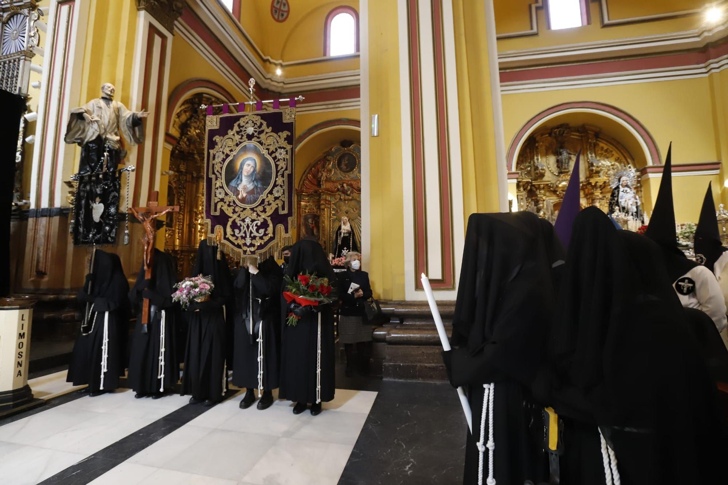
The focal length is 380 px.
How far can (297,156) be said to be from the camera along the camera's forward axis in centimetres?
1208

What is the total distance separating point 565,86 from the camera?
1073cm

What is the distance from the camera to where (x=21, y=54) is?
7004 mm

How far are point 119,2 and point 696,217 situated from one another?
546 inches

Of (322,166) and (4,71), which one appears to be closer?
(4,71)

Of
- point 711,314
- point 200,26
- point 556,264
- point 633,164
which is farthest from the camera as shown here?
point 633,164

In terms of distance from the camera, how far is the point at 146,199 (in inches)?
273

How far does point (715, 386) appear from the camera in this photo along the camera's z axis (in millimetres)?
1016

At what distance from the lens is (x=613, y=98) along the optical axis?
1050 centimetres

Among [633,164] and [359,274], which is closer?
[359,274]

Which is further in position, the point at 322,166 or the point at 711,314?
the point at 322,166

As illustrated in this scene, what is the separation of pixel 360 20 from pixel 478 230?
5.17 meters

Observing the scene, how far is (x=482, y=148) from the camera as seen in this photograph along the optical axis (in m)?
5.00

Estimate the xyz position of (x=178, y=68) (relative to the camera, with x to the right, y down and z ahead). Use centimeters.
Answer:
(-404, -379, 824)

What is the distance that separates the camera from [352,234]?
12211 millimetres

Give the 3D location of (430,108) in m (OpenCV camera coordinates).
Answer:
(0.84, -1.68, 4.77)

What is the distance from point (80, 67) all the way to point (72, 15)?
1.01 m

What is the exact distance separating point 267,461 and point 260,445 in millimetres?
255

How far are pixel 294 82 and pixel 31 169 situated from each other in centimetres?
752

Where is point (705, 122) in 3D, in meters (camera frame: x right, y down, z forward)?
(9.00, -3.17, 9.98)

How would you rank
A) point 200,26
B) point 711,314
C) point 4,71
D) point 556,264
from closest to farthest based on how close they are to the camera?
point 556,264, point 711,314, point 4,71, point 200,26

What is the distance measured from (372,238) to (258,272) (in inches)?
72.7

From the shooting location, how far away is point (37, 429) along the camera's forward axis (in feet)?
9.66
